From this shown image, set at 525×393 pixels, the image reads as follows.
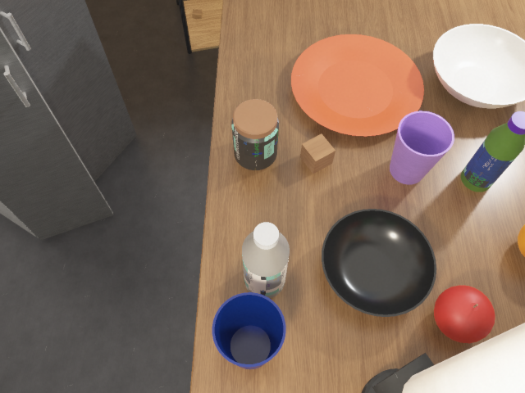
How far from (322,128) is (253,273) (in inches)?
13.31

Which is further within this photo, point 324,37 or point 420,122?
point 324,37

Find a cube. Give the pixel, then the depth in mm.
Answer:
[317,153], 768 mm

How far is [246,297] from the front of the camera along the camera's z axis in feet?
1.943

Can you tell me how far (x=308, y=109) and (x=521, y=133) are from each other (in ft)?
1.099

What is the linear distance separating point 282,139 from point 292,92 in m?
0.106

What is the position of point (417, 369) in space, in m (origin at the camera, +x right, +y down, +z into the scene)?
(0.166, 0.185, 0.509)

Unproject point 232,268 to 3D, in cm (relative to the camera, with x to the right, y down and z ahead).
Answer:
(-4.5, 10.8, 71.7)

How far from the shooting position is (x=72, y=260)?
5.271 feet

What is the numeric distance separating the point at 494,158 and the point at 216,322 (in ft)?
1.520

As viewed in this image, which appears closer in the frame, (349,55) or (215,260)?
(215,260)

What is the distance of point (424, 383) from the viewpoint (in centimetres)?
42.9

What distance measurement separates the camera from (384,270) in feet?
2.336

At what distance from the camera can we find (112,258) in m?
1.612

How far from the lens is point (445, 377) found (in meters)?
0.373

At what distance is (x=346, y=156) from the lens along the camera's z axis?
2.663 feet

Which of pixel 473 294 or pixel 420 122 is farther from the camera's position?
pixel 420 122

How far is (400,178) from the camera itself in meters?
0.775
